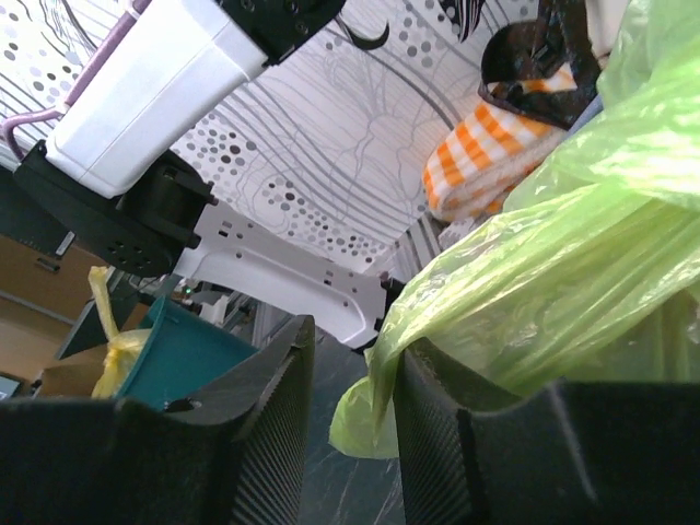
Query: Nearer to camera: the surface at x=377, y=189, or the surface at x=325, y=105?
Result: The surface at x=325, y=105 is in front.
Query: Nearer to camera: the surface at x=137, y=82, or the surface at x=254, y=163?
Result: The surface at x=137, y=82 is in front.
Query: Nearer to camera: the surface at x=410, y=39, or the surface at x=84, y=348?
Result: The surface at x=410, y=39 is in front.
